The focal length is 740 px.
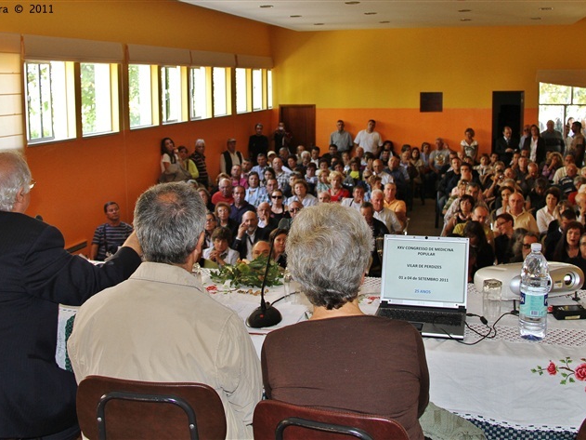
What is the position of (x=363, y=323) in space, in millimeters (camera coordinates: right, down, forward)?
(159, 232, 1671)

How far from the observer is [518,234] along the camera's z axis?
5.76 metres

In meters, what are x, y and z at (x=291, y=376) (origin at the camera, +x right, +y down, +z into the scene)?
(0.00, 0.35, 1.67)

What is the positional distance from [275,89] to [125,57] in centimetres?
692

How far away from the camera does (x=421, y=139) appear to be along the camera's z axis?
15324 millimetres

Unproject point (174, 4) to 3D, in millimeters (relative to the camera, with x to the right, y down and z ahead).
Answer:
(-1755, -3182, 10996)

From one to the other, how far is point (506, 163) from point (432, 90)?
2.28 metres

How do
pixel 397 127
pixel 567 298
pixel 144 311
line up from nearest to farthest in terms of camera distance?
pixel 144 311, pixel 567 298, pixel 397 127

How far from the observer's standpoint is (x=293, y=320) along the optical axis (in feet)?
8.82

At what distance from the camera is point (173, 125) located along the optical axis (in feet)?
36.7

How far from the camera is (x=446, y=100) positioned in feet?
49.6

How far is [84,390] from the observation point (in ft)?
5.73

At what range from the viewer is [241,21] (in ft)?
46.3

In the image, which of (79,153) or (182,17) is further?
(182,17)

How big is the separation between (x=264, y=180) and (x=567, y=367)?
8.30 m

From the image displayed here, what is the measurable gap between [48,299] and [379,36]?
14.0 metres

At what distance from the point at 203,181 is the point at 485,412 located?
924cm

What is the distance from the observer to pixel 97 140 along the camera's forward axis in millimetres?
8932

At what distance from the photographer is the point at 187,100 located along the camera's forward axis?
11.8 m

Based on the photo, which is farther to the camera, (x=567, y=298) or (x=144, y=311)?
(x=567, y=298)

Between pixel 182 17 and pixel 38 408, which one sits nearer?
pixel 38 408

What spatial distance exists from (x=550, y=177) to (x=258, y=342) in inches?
347

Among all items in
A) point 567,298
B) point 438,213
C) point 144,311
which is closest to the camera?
point 144,311
